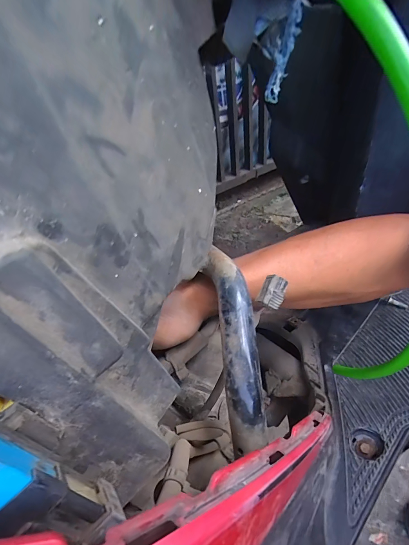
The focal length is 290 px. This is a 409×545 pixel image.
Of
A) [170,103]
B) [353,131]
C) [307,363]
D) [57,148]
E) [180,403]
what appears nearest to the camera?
[57,148]

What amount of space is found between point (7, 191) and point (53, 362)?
5.6cm

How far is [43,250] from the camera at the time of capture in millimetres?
108

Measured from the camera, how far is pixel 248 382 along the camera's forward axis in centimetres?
18.6

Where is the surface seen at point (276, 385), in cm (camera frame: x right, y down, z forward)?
(10.4, 16.3, 38.4)

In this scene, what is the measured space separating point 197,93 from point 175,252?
0.09 meters

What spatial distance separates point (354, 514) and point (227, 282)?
0.728 feet

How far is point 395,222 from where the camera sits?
11.21 inches

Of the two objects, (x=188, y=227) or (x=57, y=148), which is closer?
(x=57, y=148)

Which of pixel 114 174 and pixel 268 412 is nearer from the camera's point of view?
pixel 114 174

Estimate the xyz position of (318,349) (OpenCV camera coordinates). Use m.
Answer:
(0.158, 0.108, 0.375)

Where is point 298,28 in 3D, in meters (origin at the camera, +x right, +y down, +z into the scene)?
(0.061, -0.148, 0.202)

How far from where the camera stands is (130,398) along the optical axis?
0.14 metres

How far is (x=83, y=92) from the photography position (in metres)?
0.12

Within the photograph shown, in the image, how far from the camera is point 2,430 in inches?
3.35

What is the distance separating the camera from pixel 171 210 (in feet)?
0.53

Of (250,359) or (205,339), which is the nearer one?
(250,359)

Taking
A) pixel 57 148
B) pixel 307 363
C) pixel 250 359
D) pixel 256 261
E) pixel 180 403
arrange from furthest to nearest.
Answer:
pixel 307 363
pixel 256 261
pixel 180 403
pixel 250 359
pixel 57 148

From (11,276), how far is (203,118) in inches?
5.66

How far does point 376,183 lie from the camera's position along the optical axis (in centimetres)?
39.0

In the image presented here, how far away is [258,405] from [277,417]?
25.4cm

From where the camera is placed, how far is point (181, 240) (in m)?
0.17
